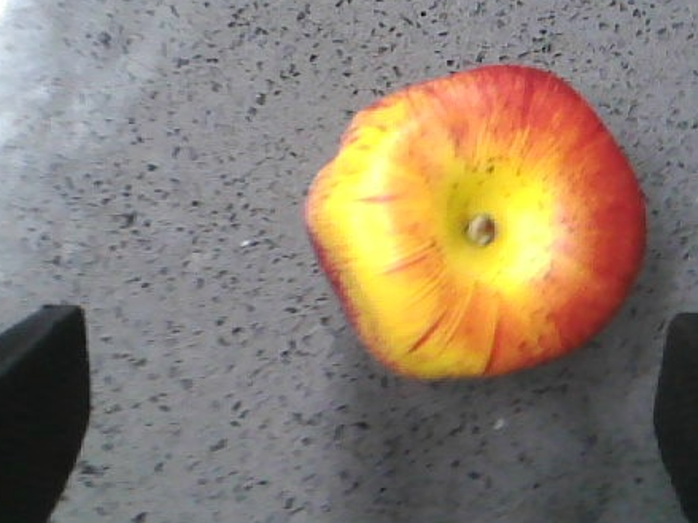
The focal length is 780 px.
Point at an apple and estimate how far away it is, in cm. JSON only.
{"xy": [476, 204], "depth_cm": 15.6}
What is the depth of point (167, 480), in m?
0.21
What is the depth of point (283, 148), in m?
0.22
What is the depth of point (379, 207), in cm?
15.4
